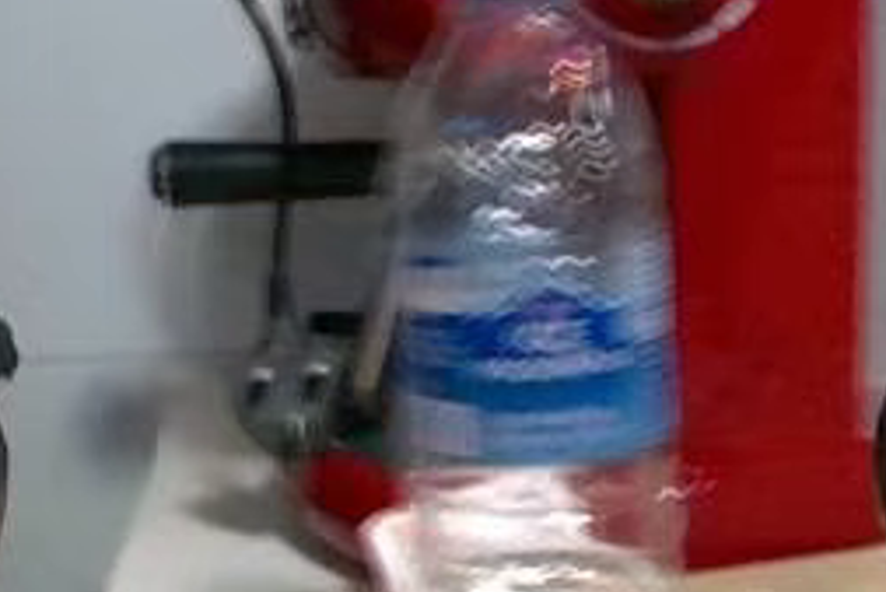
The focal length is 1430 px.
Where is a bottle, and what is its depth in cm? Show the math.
Location: (534, 471)
Endpoints: (393, 400), (669, 405)
Size in the image = sqrt((669 - 393)**2 + (405 - 400)**2) = 276 px
True size ~ 6.2 cm
Distance from the camera = focal length * true size / size in the image = 1430 * 6.2 / 276 = 32.1 cm
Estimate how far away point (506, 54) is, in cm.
30.8
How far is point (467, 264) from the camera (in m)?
0.305
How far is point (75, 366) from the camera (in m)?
0.712
